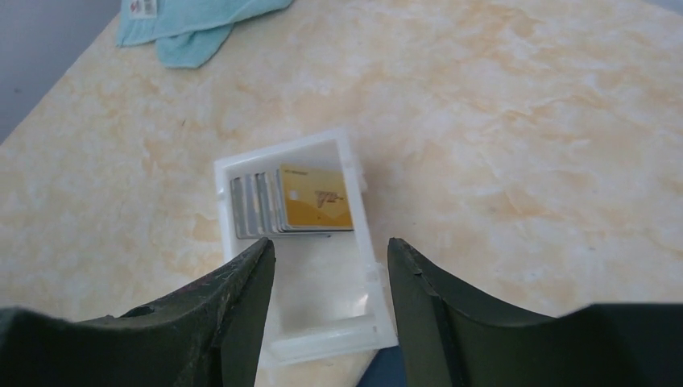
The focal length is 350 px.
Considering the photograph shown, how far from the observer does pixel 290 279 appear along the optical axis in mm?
345

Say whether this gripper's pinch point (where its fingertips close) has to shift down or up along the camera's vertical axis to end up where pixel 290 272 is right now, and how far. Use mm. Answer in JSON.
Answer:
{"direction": "down", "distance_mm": 55}

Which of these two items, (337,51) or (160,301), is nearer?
(160,301)

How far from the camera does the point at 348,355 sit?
0.318 meters

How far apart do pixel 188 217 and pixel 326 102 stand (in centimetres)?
19.8

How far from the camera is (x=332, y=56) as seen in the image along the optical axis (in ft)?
1.305

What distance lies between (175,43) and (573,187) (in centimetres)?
47.1

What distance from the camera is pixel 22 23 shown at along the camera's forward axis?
1.451 ft

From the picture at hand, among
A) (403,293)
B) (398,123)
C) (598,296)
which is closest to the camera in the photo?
(403,293)

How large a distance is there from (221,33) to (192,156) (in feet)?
0.517

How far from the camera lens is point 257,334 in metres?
0.116

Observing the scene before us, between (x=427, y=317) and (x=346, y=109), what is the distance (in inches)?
12.44

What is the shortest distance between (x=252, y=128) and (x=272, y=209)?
0.145 metres

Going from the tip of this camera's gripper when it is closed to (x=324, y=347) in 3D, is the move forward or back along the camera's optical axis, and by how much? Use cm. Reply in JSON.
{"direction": "forward", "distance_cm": 13.8}

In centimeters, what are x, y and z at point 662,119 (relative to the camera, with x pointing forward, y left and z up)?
(31.4, -29.3, 6.9)

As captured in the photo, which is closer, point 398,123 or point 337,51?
point 398,123

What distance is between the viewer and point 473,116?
0.349 m

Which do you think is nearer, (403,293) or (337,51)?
(403,293)

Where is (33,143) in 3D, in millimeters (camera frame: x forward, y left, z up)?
(456, 408, 69)

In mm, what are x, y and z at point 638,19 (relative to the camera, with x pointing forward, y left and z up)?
(340, -293, 174)

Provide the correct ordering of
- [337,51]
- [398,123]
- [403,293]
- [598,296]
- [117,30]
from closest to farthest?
[403,293] < [598,296] < [398,123] < [337,51] < [117,30]

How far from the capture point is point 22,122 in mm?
469

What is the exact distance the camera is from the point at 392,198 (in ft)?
1.131

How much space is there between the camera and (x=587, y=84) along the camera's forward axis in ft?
1.098

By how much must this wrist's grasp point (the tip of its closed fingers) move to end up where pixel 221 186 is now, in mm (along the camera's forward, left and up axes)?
(147, 99, 28)

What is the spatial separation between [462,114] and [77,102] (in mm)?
487

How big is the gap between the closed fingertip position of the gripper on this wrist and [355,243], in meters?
0.195
